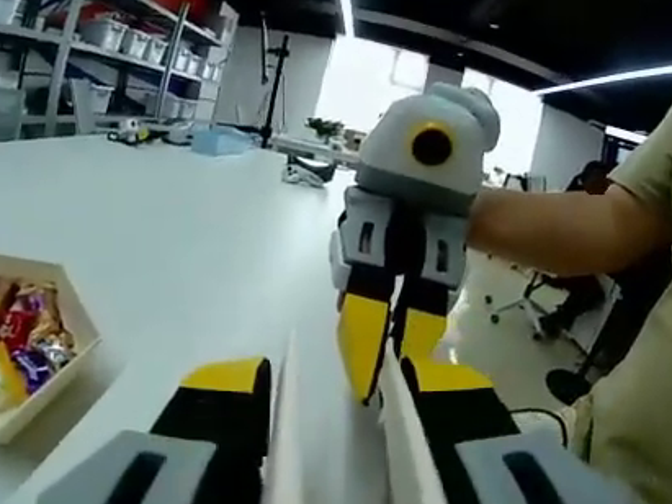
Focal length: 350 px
How far does the camera sit from the white table seen at (126, 243)?
1. 19 cm
2. 39 cm
2
Is the gap between the camera and the point at (556, 229) smaller than 40 cm?
1. Yes
2. No
1
From this vantage point, how far off is the point at (170, 7)?
1. 87 cm
2. 537 cm
3. 292 cm
4. 159 cm
3
Depth order question: does the point at (489, 141) come after the point at (473, 300) going away from the camera?
1. No
2. Yes
1
